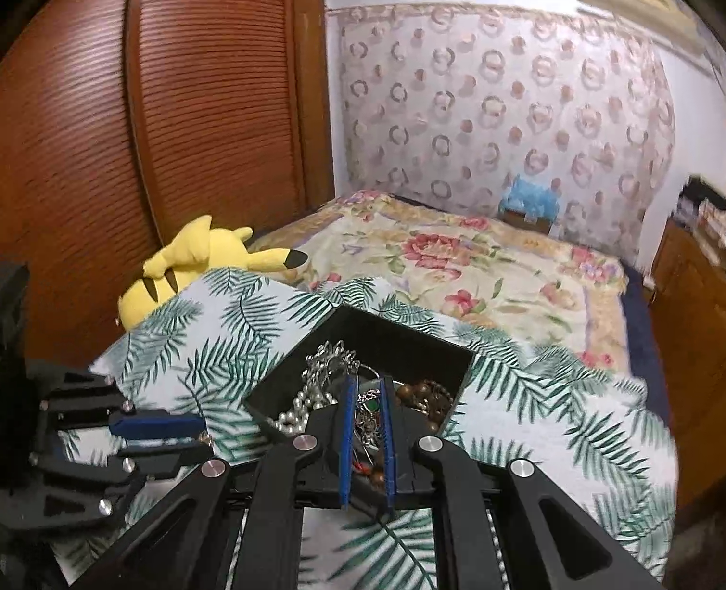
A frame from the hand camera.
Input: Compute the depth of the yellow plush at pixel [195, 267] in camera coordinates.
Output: Its depth is about 65.1 centimetres.
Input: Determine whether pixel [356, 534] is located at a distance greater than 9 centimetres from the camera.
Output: Yes.
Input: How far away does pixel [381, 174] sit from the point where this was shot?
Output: About 212.6 centimetres from the camera.
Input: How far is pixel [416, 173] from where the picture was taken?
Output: It's roughly 197.5 centimetres from the lens.
